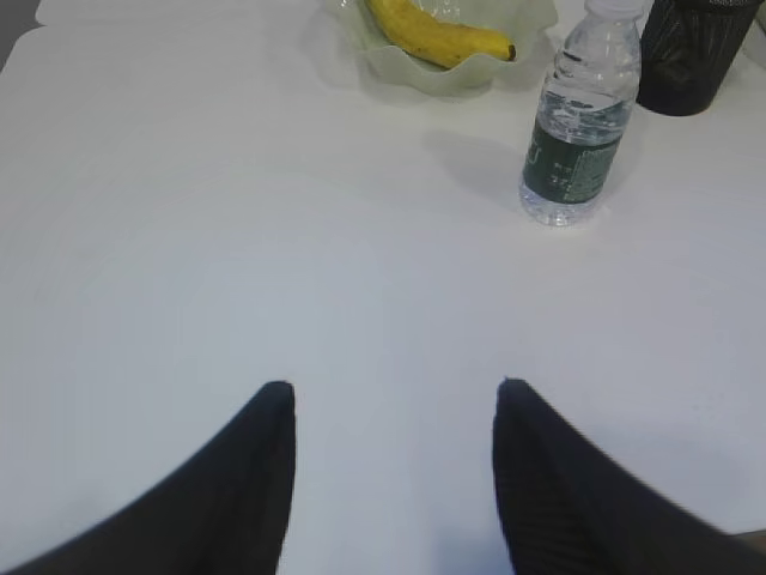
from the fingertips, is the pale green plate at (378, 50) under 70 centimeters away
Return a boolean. true
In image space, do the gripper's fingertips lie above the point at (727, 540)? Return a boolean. true
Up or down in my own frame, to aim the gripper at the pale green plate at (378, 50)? up
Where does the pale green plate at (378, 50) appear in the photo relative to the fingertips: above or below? above
